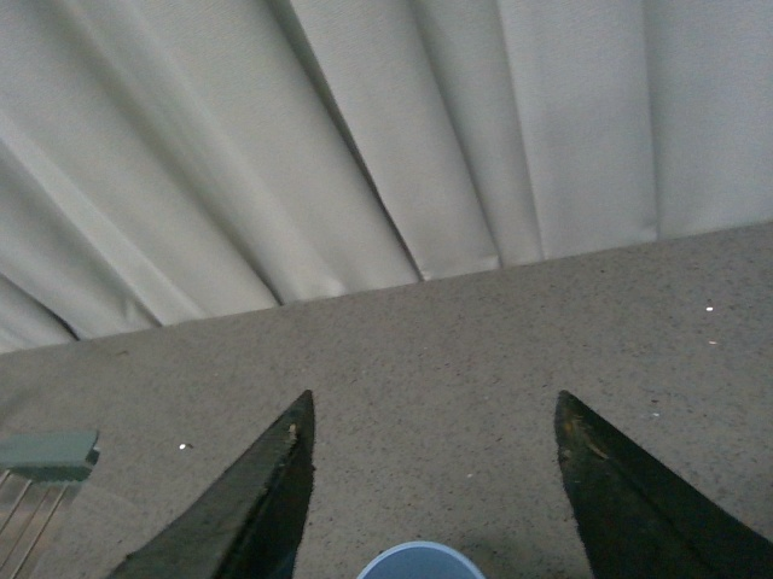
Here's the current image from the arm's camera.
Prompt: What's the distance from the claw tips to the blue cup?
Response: 17.1cm

